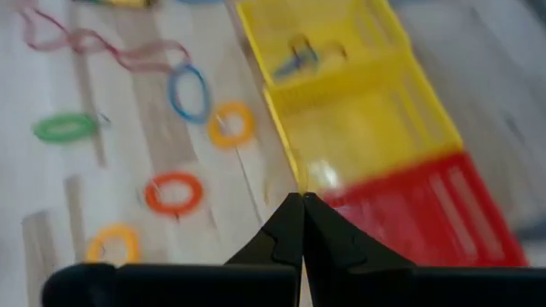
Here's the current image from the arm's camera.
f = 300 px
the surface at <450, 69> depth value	0.356 m.
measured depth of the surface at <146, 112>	0.329 m.
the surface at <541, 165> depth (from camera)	0.318 m.
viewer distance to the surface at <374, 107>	0.335 m.
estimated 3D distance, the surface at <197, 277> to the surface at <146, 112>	0.328 m.
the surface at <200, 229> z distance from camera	0.289 m.
